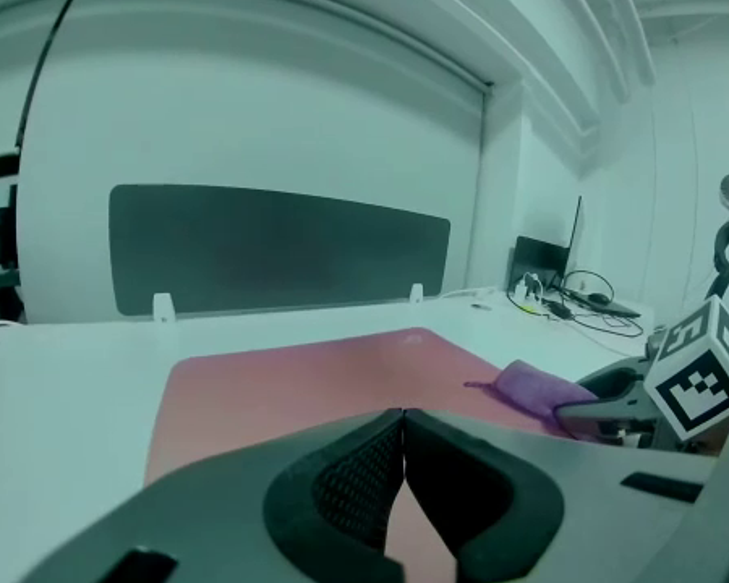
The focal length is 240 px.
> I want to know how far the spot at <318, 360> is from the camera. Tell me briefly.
Somewhere near 0.341 metres.
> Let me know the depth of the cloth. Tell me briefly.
Its depth is about 0.226 metres.
